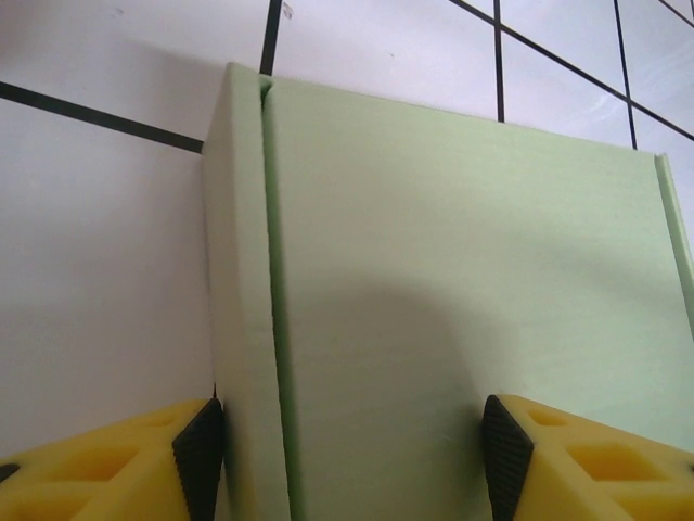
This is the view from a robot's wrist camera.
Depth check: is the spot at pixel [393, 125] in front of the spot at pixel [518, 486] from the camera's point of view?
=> Nope.
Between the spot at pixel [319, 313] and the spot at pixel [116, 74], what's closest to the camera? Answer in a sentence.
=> The spot at pixel [319, 313] is closer to the camera.
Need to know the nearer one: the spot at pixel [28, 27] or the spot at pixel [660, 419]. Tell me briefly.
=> The spot at pixel [28, 27], it seems.
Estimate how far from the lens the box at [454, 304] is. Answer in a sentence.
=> Its depth is about 3.9 inches.
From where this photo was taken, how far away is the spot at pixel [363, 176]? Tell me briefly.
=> Approximately 3.8 inches.
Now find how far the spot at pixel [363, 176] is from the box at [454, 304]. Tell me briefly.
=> approx 1.4 inches
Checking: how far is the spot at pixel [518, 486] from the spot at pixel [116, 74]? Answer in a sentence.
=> That's roughly 5.1 inches.
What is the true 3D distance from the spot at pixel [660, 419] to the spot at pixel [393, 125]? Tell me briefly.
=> Approximately 4.5 inches.
